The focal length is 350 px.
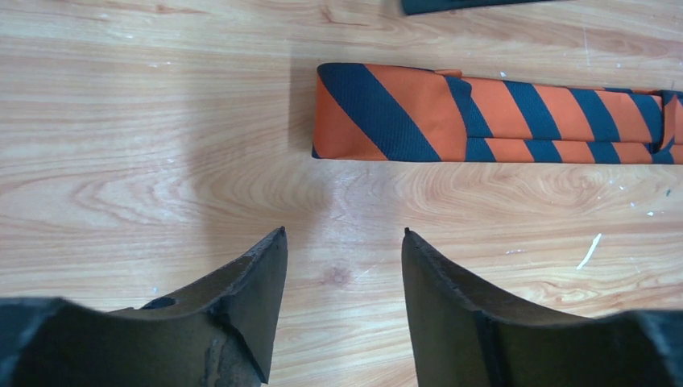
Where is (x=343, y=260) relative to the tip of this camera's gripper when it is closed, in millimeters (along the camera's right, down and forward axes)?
(-1, 20, 54)

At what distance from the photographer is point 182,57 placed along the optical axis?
0.159m

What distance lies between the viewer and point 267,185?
0.597 feet

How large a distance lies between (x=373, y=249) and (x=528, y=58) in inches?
6.23

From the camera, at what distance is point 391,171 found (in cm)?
20.4

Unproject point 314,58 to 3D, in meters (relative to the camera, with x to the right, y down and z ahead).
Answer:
(-0.017, -0.071, 0.179)

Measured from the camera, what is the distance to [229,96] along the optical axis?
0.169 metres

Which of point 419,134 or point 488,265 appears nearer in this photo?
point 419,134

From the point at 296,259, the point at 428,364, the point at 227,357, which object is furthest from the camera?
the point at 296,259

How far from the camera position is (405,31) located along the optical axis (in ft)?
0.632

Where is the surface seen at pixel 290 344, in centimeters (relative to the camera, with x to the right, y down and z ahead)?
(-3.3, 8.6, 20.2)

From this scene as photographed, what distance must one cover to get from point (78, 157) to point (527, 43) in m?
0.257

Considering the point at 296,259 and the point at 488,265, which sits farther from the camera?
the point at 488,265

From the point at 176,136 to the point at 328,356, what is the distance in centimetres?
15.1

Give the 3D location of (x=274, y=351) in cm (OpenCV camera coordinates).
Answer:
(-4.2, 8.9, 19.9)

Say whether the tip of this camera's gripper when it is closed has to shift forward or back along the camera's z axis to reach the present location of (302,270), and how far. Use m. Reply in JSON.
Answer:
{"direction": "forward", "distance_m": 0.047}

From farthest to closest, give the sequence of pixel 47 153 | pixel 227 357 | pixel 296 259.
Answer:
pixel 296 259
pixel 47 153
pixel 227 357

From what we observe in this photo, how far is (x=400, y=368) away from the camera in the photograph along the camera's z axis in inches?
9.07

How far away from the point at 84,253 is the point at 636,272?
39.7cm

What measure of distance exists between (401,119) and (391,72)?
0.021 metres

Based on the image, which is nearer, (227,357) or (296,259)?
(227,357)

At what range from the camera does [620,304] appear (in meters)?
0.296

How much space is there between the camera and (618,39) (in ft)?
0.805

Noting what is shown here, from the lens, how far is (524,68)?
22.3cm

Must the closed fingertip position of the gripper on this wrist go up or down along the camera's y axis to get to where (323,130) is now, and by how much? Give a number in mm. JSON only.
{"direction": "up", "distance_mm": 48}

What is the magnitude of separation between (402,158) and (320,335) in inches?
4.60

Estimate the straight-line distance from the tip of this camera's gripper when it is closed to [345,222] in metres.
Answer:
0.051
